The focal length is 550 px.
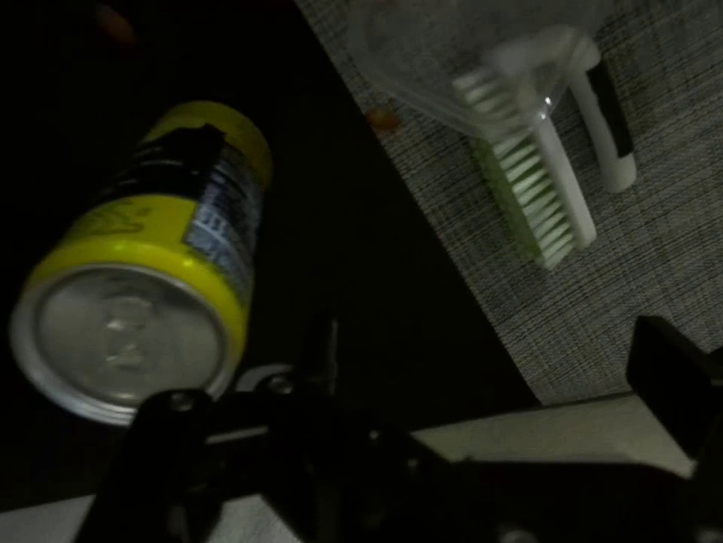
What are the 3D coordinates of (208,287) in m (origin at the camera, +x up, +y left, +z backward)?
(-0.004, 0.042, -0.154)

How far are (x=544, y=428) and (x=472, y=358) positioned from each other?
0.080 meters

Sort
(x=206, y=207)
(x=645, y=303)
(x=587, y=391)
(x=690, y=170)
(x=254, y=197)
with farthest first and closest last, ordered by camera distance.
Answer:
(x=587, y=391), (x=645, y=303), (x=690, y=170), (x=254, y=197), (x=206, y=207)

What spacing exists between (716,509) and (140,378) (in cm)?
14.3

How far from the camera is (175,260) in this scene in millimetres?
150

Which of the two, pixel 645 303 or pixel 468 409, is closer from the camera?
pixel 645 303

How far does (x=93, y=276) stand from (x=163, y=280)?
0.056ft

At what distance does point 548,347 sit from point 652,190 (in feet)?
0.370

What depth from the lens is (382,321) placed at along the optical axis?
1.074ft

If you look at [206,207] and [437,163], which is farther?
[437,163]

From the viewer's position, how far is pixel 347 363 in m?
0.341

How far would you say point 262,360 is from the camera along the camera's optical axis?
33.5 cm

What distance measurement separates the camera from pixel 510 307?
1.079 feet

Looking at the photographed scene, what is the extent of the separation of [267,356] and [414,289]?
97mm

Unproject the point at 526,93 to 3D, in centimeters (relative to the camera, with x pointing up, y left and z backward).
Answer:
(8.3, -7.8, -25.8)

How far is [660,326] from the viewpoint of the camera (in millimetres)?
145

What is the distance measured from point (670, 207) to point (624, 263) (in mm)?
39

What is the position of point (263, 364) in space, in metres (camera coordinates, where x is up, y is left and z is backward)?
(-0.057, 0.060, -0.337)

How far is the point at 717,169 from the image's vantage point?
0.952ft

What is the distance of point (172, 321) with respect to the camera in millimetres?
154

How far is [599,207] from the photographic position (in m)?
0.298

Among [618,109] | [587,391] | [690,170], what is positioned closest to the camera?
[618,109]

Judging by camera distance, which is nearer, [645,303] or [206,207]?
[206,207]
